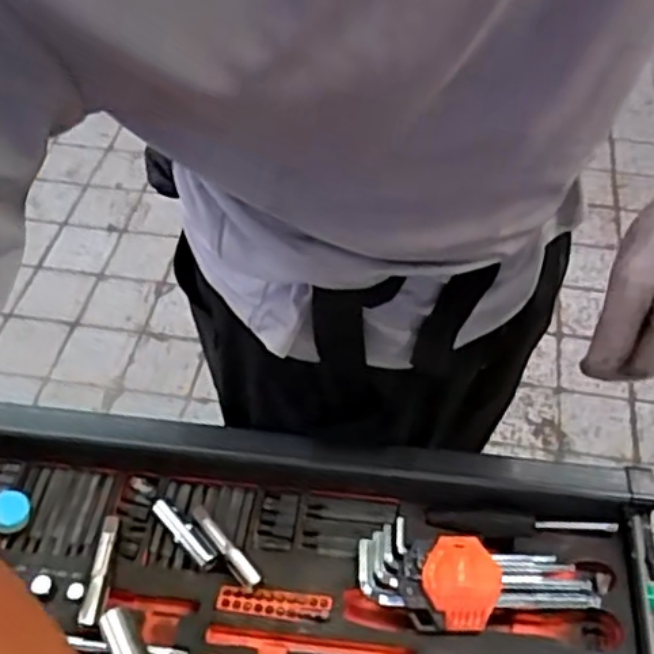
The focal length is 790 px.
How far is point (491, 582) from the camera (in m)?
0.577
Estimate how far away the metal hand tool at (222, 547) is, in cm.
60.3
